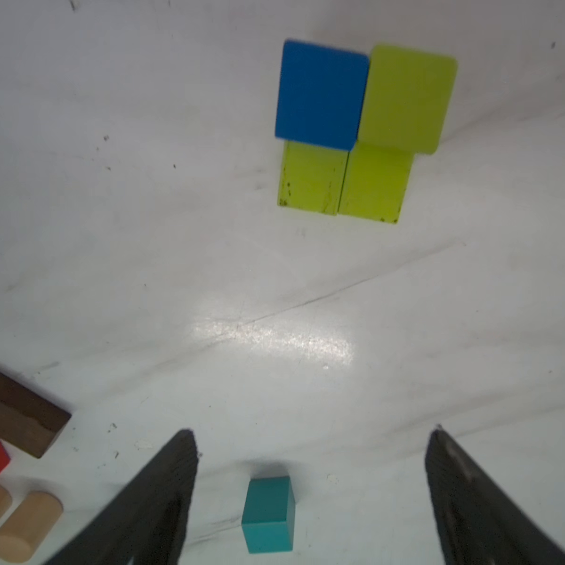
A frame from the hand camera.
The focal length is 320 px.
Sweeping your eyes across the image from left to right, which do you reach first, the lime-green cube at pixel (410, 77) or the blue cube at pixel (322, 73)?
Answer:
the blue cube
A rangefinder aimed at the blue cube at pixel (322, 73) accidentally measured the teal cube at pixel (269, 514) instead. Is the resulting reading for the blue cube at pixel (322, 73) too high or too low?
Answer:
too high
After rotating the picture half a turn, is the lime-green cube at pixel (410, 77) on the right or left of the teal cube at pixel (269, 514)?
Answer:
left
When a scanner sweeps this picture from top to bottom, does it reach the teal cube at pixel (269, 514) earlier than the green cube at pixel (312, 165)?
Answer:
no
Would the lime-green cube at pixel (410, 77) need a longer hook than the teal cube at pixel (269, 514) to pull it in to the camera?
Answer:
no
